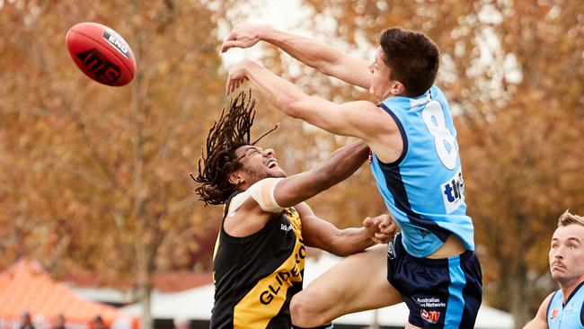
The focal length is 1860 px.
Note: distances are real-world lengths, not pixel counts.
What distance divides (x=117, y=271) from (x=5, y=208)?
3.29 meters

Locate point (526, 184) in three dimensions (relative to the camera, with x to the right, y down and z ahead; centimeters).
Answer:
(495, 43, 3941)

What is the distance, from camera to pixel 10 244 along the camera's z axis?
4297 cm

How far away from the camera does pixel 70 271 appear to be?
145ft

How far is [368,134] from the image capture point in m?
10.7

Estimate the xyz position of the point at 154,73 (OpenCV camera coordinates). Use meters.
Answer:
(-2.70, -1.80, 36.78)

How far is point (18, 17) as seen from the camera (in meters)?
37.6

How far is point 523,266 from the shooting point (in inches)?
1731

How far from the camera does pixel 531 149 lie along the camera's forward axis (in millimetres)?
39125

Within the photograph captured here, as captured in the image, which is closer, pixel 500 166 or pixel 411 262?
pixel 411 262

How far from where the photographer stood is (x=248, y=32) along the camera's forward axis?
12.3m

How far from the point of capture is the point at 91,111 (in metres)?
37.5

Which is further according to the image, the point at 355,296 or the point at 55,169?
the point at 55,169

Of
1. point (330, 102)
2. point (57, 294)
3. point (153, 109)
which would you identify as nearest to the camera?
point (330, 102)

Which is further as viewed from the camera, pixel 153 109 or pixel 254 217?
pixel 153 109

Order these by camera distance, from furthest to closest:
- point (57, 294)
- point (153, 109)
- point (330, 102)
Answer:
1. point (57, 294)
2. point (153, 109)
3. point (330, 102)

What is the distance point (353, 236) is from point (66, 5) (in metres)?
25.0

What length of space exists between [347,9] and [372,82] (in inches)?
994

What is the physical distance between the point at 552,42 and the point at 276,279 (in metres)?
27.0

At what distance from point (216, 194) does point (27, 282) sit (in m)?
32.1

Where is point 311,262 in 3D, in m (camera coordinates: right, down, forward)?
(0.40, 2.06, 39.00)

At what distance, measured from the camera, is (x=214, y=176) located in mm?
13234

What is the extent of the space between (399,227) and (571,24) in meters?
28.2
